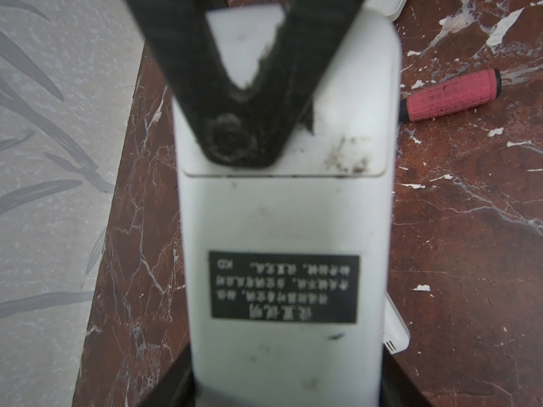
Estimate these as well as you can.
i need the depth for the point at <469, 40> The depth is 166 mm.
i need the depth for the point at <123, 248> The depth is 423 mm.
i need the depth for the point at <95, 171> The depth is 477 mm.
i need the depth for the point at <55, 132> The depth is 428 mm.
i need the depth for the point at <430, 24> The depth is 184 mm.
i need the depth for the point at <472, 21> The depth is 166 mm.
